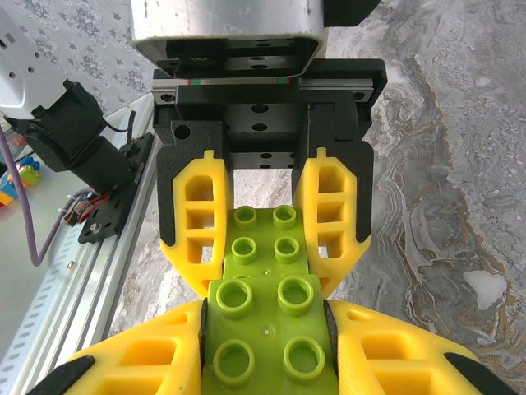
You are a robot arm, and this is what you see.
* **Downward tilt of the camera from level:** 40 deg
